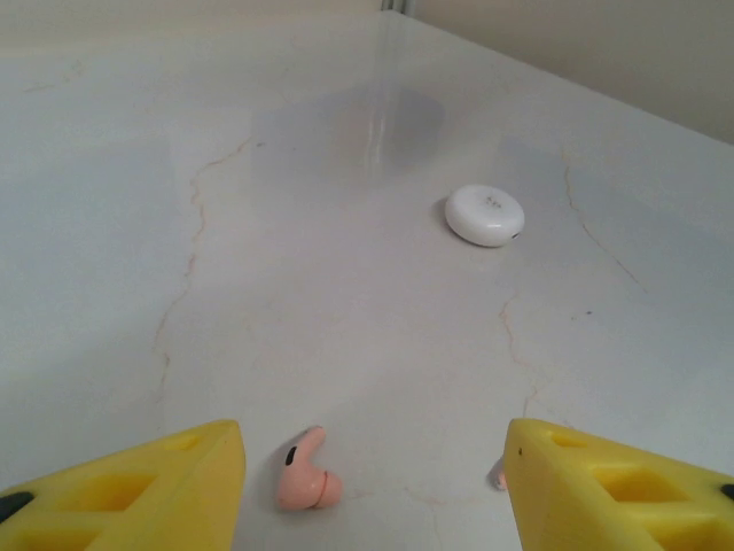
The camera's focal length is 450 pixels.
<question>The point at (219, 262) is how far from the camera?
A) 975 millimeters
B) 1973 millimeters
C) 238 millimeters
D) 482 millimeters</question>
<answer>C)</answer>
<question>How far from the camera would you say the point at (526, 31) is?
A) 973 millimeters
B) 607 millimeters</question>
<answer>B)</answer>
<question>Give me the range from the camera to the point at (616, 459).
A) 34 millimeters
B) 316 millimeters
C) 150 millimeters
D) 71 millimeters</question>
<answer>D)</answer>
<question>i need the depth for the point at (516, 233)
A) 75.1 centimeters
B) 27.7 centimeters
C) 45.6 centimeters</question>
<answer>B)</answer>
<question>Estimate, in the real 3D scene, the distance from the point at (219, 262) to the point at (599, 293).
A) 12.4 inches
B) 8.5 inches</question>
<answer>B)</answer>
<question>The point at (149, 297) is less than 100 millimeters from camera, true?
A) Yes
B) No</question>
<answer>B)</answer>
